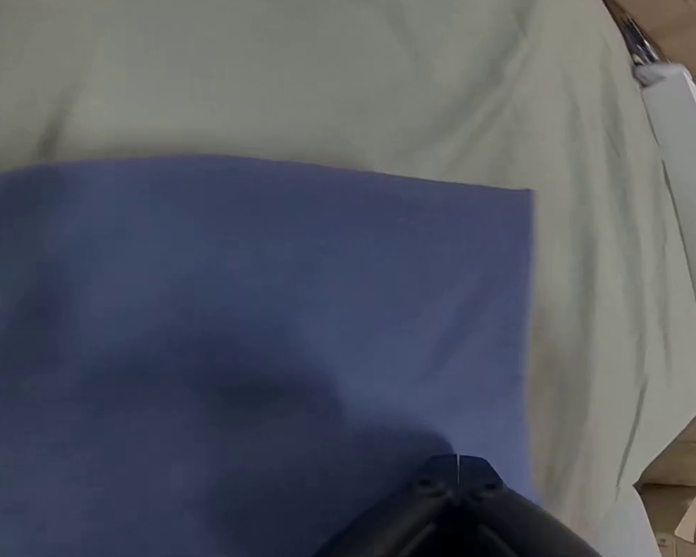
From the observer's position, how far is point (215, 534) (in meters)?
0.101

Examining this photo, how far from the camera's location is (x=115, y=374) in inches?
4.01

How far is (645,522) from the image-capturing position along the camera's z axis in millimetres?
195

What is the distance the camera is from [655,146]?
1.092 ft

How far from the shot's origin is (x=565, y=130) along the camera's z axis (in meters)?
0.235

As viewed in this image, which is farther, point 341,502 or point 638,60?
point 638,60

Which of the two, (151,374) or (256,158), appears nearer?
(151,374)

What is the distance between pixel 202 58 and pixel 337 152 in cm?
6.7

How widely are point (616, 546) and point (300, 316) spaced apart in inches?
9.43

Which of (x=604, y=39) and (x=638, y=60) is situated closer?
(x=604, y=39)

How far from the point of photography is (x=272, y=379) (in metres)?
0.120

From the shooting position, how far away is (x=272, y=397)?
119mm

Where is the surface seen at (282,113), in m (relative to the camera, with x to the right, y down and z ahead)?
(-0.028, -0.062, 0.148)

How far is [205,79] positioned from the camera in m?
0.137

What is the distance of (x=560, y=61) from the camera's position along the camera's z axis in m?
0.261

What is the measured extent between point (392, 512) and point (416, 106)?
0.167 meters

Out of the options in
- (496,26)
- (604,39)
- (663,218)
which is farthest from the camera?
(604,39)

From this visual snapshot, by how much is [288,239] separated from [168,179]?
0.142ft

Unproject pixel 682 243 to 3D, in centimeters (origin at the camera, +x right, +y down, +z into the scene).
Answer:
(35.0, -4.1, 32.0)

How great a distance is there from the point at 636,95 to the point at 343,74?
0.388 m

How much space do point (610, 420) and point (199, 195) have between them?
0.240 m

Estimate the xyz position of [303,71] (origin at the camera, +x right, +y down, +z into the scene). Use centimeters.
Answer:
(-2.3, -8.5, 15.6)

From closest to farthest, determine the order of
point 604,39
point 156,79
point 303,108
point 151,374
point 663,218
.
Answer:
point 151,374 → point 156,79 → point 303,108 → point 663,218 → point 604,39
